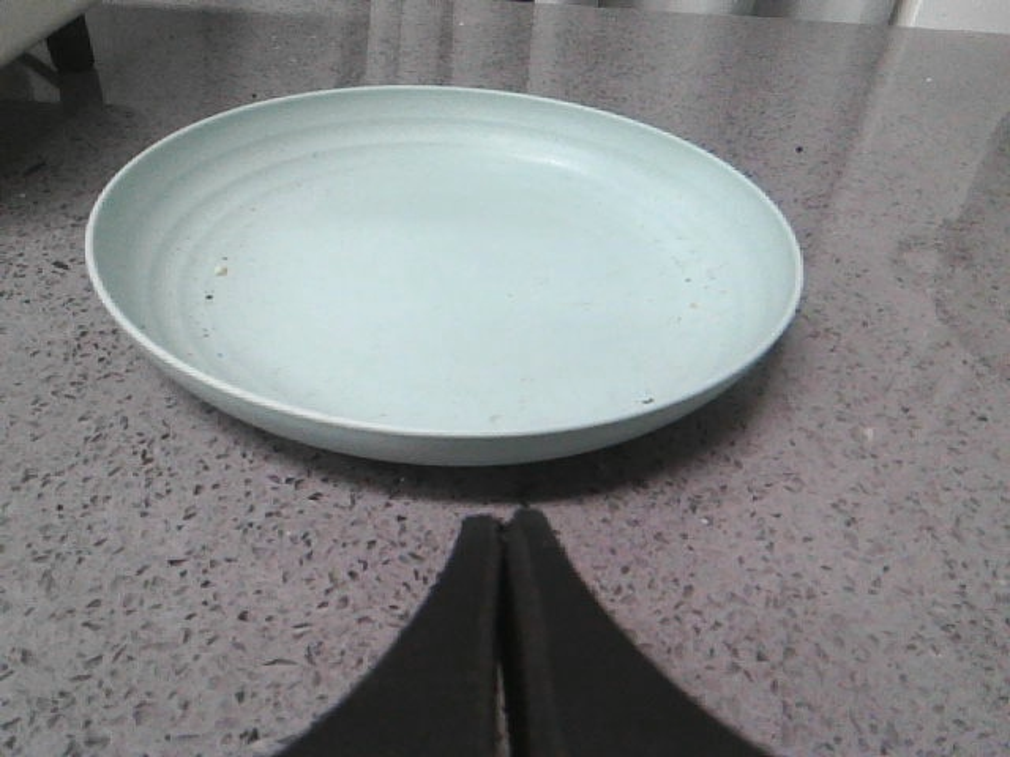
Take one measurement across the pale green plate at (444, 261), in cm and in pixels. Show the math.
Physical size ≈ 18.7 cm
Edges: (89, 275), (802, 275)
Apparent size = 802 - 89 = 713 px
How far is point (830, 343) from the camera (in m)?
0.24
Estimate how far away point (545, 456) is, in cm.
17.5
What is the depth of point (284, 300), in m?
0.23
